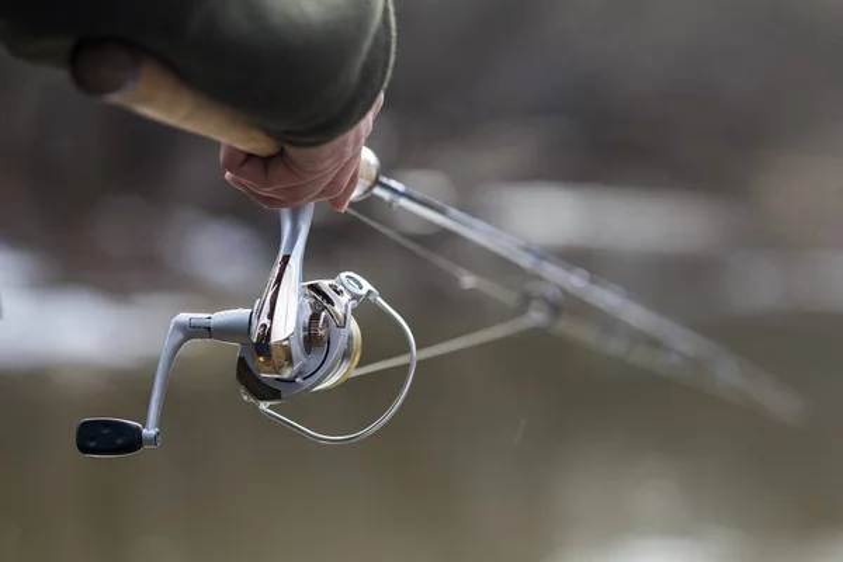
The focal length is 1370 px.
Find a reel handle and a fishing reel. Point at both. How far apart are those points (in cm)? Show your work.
Reel handle: at (174, 342), depth ~ 72.1 cm
Fishing reel: at (270, 343), depth ~ 70.0 cm
Difference in the image plane ~ 5.3 cm
Depth difference = 72.1 - 70.0 = 2.1 cm
Straight-line distance = sqrt(difference in the image plane**2 + depth difference**2) = sqrt(5.3**2 + 2.1**2) = 5.7 cm
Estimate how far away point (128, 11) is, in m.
0.49
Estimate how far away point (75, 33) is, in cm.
49.1
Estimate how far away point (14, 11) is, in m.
0.49
